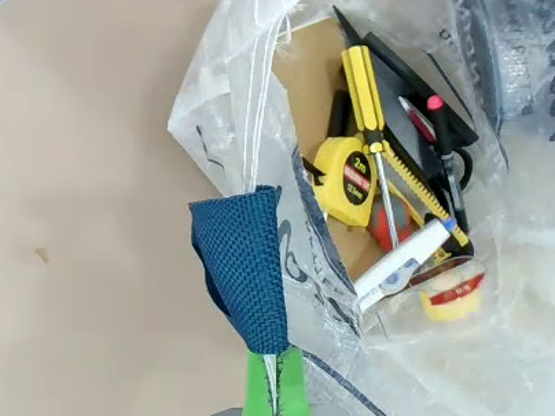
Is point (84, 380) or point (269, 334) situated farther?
point (84, 380)

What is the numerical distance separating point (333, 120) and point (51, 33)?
24.1 centimetres

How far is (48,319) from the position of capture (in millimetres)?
362

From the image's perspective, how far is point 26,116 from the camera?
0.36m

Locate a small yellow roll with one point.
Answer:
(451,295)

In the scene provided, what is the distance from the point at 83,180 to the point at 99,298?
0.09 m

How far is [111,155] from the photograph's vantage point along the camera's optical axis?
37.2 cm

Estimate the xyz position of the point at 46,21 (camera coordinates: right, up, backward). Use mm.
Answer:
(-189, 158, -359)

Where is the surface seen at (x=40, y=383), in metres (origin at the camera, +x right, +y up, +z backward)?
(-0.199, -0.140, -0.360)

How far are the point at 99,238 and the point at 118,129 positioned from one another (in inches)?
3.37

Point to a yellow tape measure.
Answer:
[345, 177]

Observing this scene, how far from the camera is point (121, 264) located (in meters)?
0.37

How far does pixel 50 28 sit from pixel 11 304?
225 millimetres

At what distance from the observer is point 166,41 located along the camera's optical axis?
1.241 ft

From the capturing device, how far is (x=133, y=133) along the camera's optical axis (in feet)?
1.23

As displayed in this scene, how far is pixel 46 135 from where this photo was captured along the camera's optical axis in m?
0.36

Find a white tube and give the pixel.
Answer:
[403,267]

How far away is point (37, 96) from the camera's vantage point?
36.0cm

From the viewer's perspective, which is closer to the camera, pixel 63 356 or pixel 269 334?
pixel 269 334
